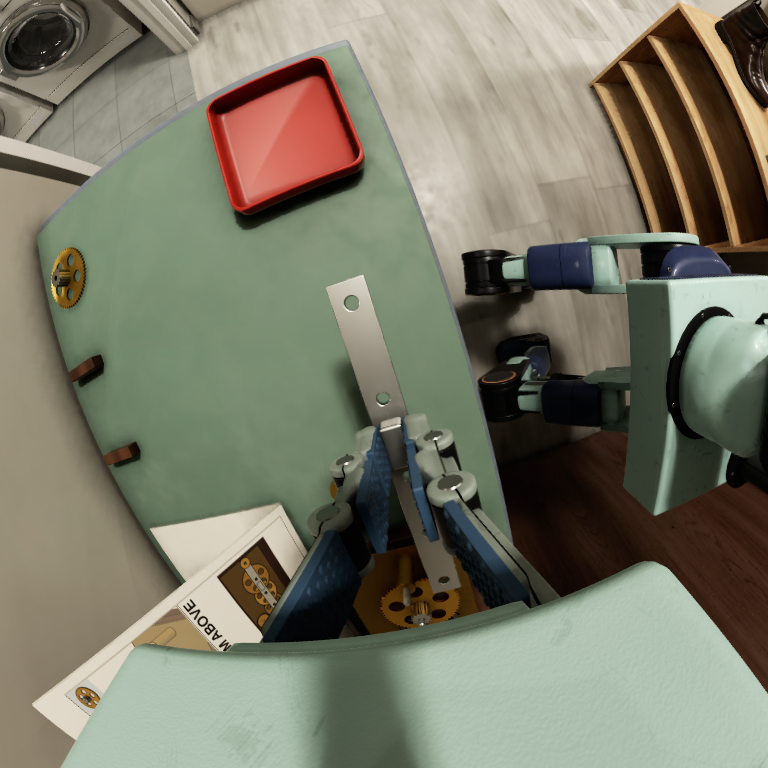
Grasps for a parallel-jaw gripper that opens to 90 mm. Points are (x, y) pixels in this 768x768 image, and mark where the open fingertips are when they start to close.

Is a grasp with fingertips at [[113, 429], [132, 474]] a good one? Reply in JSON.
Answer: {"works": true}

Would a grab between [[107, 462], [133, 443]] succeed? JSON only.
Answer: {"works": false, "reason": "finger_hits_object"}

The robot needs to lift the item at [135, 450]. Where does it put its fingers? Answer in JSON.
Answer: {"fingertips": [[117, 437], [130, 466]]}

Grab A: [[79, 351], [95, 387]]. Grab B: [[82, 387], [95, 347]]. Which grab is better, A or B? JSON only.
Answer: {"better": "A", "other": "slips"}

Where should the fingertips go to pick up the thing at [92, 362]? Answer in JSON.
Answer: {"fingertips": [[83, 353], [94, 382]]}

